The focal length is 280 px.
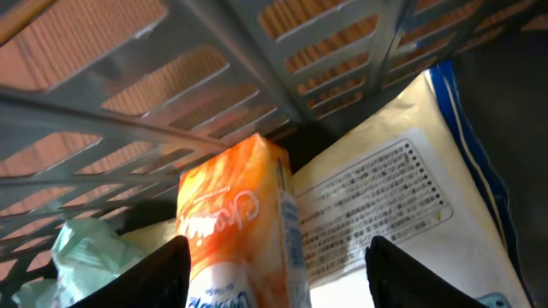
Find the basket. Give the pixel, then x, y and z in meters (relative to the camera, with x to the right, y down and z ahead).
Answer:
[215, 60], at (-0.012, -0.019, 0.055)

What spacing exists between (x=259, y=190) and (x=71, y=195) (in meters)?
0.069

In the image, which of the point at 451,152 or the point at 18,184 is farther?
the point at 451,152

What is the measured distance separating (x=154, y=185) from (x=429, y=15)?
5.23 inches

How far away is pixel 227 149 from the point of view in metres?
0.124

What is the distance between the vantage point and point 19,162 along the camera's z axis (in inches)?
2.46

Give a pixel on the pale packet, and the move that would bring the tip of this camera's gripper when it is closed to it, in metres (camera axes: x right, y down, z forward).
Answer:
(385,205), offset (0.045, -0.013, 0.016)

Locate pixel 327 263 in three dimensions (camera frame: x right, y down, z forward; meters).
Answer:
(0.022, 0.046, 0.116)

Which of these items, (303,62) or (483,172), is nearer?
(303,62)

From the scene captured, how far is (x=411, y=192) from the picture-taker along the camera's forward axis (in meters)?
0.109

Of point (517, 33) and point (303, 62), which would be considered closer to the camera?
point (303, 62)

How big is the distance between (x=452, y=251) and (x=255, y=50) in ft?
0.342

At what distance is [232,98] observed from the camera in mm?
76

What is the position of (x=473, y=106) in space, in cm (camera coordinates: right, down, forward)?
(8.4, -2.0, 11.7)

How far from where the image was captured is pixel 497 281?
10.3cm

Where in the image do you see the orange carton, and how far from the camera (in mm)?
(227, 215), 107 mm

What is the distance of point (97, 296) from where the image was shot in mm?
57

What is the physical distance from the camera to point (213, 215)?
11.1cm

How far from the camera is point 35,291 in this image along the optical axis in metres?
0.178

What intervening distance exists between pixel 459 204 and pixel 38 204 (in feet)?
0.503
